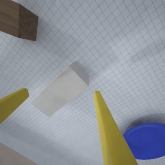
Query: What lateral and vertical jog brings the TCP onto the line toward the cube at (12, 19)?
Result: left: 0.064 m / up: 0.092 m
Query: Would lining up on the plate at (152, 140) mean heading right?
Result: yes
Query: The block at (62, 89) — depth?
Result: 0.120 m
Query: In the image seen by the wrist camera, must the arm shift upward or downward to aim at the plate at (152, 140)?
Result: down
